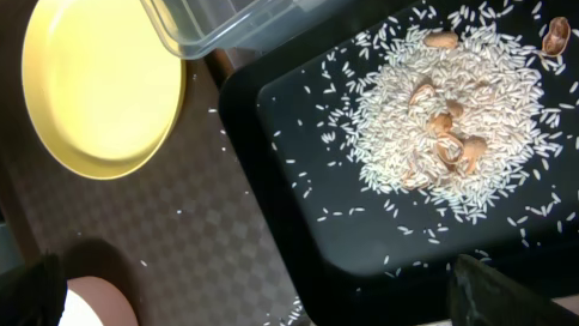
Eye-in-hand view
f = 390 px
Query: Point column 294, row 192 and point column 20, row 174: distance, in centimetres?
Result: about 31 cm
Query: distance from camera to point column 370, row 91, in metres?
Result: about 0.26 m
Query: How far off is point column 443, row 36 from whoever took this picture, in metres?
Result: about 0.24 m
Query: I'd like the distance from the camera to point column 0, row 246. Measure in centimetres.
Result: about 39 cm
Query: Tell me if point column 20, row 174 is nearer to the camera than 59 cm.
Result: yes
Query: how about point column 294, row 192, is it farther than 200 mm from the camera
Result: yes
